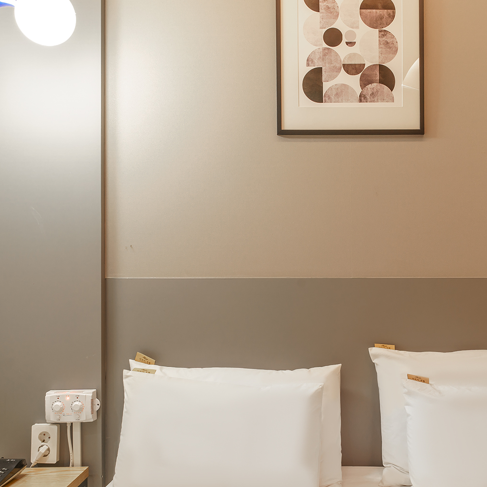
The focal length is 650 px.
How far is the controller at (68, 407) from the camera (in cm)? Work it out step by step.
Edge pixels: (44, 406), (98, 405)
Real span ≈ 17.0 cm
Span in the image = √((98 - 44)² + (406 - 405)²) = 54 px
Distance = focal length · real span / span in the image = 650 · 17.0 / 54 = 204.6 cm
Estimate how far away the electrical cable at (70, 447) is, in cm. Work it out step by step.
Edge pixels: (68, 422), (72, 466)
Real span ≈ 14.1 cm
Span in the image = √((72 - 68)² + (466 - 422)²) = 44 px
Distance = focal length · real span / span in the image = 650 · 14.1 / 44 = 208.3 cm
